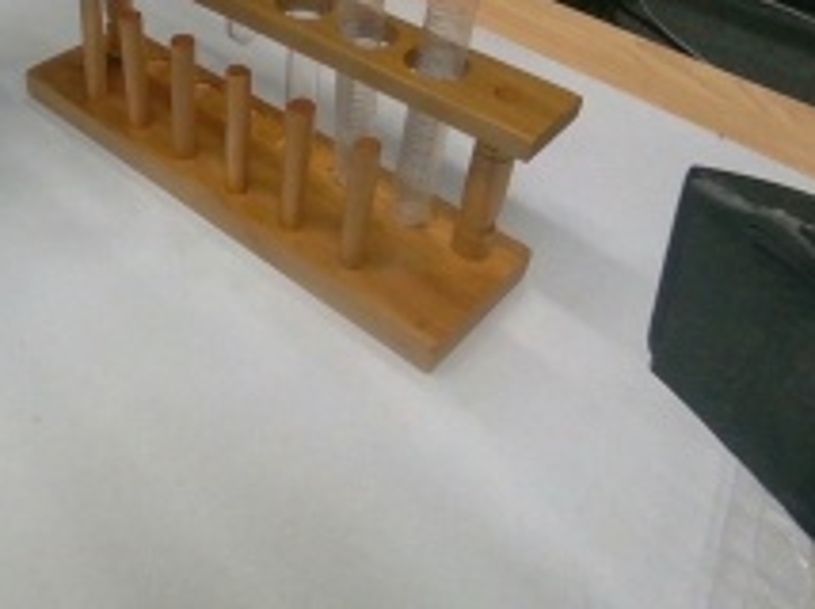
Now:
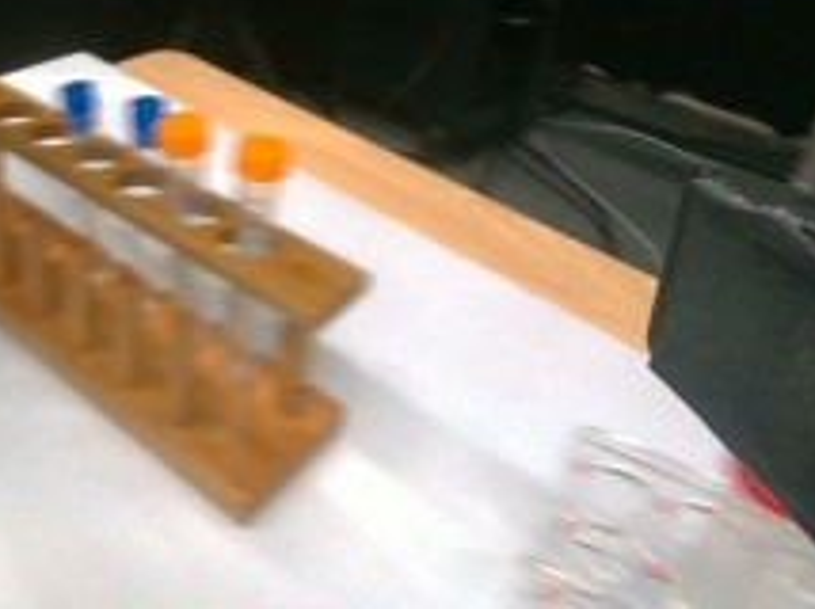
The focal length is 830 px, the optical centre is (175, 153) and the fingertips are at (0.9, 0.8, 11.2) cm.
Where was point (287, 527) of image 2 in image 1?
[478, 373]
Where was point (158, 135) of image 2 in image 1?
out of view
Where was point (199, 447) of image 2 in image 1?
[376, 288]
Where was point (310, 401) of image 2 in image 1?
[495, 243]
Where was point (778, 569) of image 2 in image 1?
out of view
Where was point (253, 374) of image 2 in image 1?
[425, 216]
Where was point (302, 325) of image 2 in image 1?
[505, 154]
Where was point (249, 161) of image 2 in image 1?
out of view
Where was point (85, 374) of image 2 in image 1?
[238, 216]
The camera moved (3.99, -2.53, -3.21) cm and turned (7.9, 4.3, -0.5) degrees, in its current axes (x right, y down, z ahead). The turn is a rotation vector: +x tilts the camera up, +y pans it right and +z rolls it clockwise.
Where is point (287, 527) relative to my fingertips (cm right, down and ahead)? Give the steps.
In image 1: (478, 373)
Lens distortion: small
Without the rotation = (478, 373) rotated by (-7.9, -4.3, 0.5) degrees = (419, 496)
Shift in x = 419 - 287 = 132 px
Pixels from centre = 419 - 175 = 244 px
Depth = (focal length · move right - pixels from centre · move ahead) / shift = (830 · 3.99 - 244 · (-3.21)) / 132 = (3311.7 - (-783.24)) / 132 = 4094.94 / 132 = 31.0 cm
Right of the camera = (x - centre x) · depth / focal length = (287 - 175) · 31.0 / 830 = 4.2 cm
Down from the camera = (y - centre y) · depth / focal length = (527 - 153) · 31.0 / 830 = 14.0 cm
Offset = (right, down, depth) - fingertips = (4.2, 14.0, 31.0) - (0.9, 0.8, 11.2) = (3.3, 13.2, 19.8) cm
Between the fingers? no
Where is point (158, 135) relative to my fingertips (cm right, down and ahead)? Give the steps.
In image 1: out of view, so can't triangulate
Estimated depth ≈ 32.8 cm
Right of the camera = (x - centre x) · depth / focal length = (158 - 175) · 32.8 / 830 = -0.7 cm
Down from the camera = (y - centre y) · depth / focal length = (135 - 153) · 32.8 / 830 = -0.7 cm
Offset = (right, down, depth) - fingertips = (-0.7, -0.7, 32.8) - (0.9, 0.8, 11.2) = (-1.6, -1.5, 21.6) cm
Between the fingers? no
